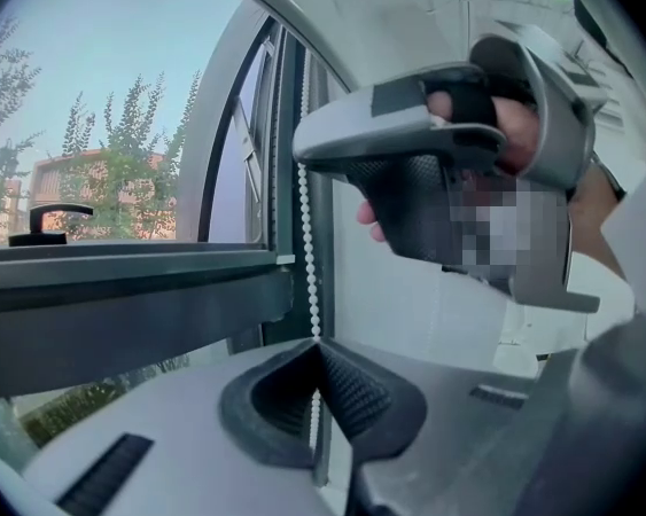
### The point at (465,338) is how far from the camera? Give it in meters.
Maybe 0.171 meters.

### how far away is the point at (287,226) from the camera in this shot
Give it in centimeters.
It's roughly 21.4 centimeters from the lens.

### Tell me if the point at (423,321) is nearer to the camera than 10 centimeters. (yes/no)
no

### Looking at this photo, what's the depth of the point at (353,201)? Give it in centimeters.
I'd estimate 23.5 centimeters.

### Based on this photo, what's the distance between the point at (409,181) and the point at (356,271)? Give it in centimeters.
I get 15.3 centimeters.

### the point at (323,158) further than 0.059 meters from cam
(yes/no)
yes

